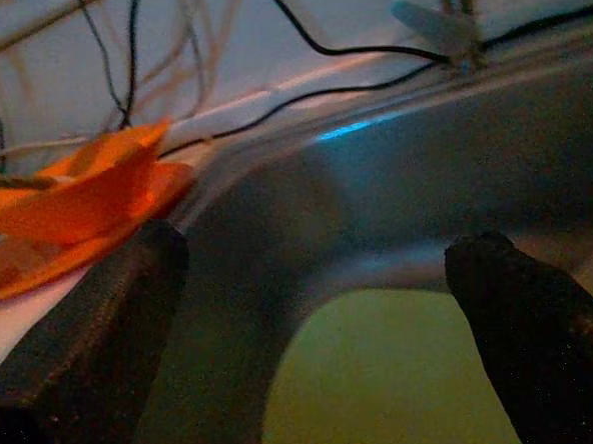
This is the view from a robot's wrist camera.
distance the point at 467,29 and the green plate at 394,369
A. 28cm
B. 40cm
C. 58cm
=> A.
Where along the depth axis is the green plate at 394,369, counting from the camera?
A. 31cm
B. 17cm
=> A.
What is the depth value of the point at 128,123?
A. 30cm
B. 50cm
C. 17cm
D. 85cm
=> B.
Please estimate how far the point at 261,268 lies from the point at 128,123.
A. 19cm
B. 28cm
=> B.
